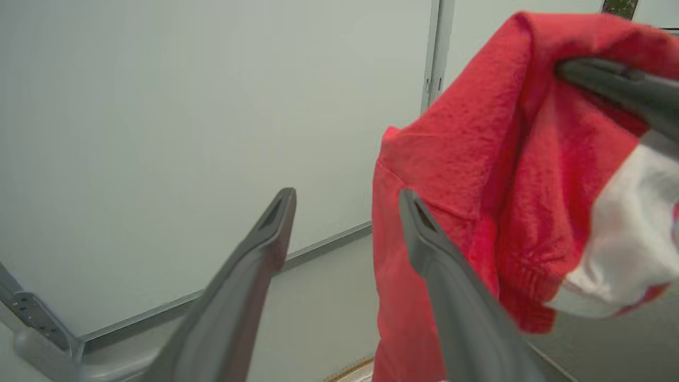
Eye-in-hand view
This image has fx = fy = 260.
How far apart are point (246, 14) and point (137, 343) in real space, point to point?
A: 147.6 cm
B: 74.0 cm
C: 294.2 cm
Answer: B
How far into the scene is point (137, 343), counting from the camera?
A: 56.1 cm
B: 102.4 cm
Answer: A
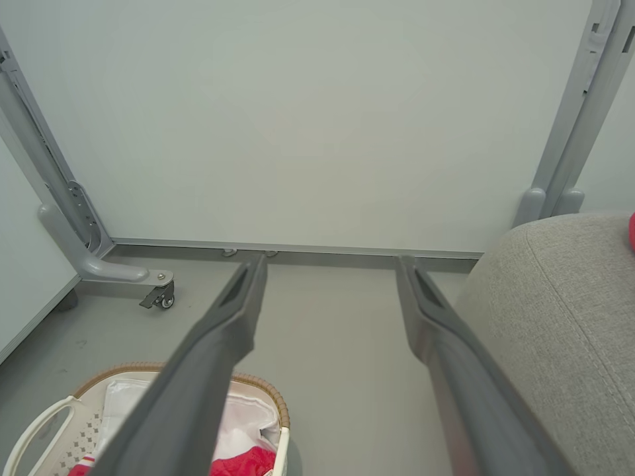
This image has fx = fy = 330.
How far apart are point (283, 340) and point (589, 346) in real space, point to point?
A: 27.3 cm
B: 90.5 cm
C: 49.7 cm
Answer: C
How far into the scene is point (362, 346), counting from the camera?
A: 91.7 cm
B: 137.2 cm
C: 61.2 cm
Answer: C
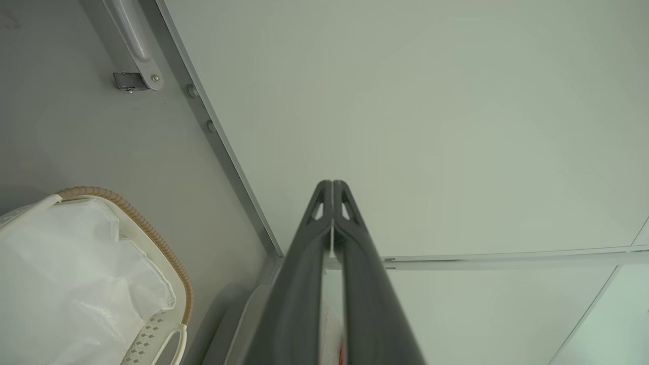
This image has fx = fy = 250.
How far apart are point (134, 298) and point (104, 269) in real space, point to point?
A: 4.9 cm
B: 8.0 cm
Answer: B
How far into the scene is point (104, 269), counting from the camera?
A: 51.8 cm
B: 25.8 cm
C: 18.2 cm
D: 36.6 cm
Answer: D
